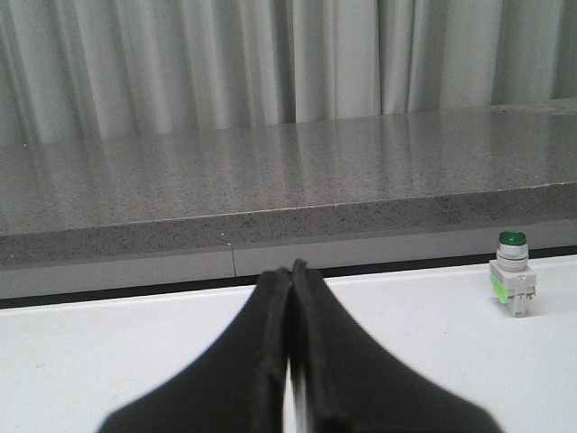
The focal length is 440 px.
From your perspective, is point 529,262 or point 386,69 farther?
point 386,69

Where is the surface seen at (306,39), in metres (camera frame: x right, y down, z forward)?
(0.043, -0.378, 1.069)

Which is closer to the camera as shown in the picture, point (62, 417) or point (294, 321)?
point (294, 321)

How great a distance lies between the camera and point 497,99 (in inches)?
46.87

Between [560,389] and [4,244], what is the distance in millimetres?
568

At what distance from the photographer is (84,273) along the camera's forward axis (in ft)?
1.739

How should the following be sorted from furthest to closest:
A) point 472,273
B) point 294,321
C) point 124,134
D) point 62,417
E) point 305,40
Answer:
1. point 124,134
2. point 305,40
3. point 472,273
4. point 62,417
5. point 294,321

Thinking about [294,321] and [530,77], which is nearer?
[294,321]

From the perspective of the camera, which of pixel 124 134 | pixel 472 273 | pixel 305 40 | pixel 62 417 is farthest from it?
pixel 124 134

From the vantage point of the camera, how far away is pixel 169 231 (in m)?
0.514

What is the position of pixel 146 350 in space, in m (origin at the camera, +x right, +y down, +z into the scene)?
(-0.140, 0.151, 0.438)

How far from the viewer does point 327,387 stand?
6.6 cm

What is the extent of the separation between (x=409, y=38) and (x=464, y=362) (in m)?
0.877

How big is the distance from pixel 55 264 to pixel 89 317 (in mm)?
77

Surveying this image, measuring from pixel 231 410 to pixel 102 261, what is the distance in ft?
1.681

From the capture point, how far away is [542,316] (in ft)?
1.436

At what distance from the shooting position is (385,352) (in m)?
0.078

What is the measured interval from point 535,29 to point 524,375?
41.36 inches

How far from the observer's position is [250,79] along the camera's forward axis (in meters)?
1.120

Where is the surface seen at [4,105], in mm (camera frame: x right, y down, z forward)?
(-704, -224, 1103)

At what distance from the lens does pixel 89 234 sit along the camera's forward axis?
51.0 centimetres

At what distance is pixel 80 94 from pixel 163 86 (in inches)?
8.53

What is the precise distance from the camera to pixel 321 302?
100 millimetres
